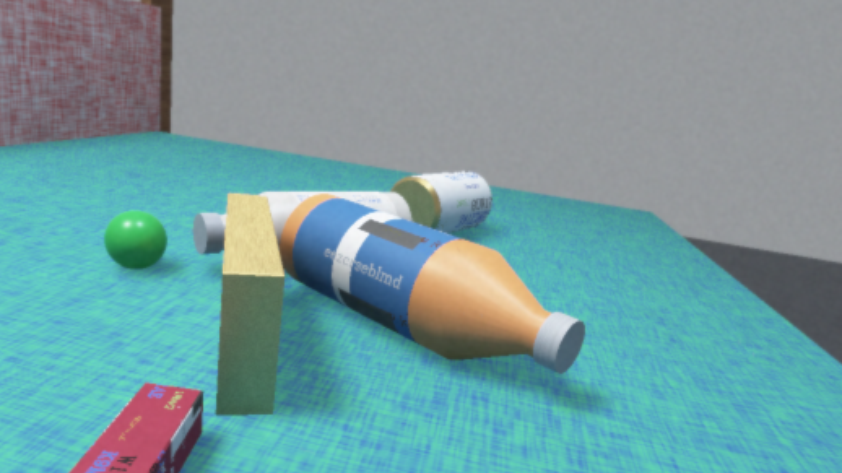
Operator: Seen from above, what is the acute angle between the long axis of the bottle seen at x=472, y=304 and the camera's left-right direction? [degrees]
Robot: 41 deg
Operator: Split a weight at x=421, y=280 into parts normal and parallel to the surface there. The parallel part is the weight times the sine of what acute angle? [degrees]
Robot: 64 deg
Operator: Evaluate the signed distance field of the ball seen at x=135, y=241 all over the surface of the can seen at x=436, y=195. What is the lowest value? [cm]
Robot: 25 centimetres
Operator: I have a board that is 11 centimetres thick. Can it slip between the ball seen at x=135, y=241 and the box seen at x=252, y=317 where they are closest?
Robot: No
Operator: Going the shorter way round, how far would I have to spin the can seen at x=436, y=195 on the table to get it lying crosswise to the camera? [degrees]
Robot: 57 deg
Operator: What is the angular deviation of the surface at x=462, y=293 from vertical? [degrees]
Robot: 26 deg
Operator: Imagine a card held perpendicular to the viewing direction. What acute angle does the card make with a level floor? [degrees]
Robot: 76 deg
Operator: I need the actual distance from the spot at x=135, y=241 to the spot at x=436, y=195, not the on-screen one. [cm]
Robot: 29 centimetres
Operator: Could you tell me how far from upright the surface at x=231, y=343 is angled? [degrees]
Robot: 0 deg
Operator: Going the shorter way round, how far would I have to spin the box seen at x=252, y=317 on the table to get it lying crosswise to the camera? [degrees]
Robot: 73 deg
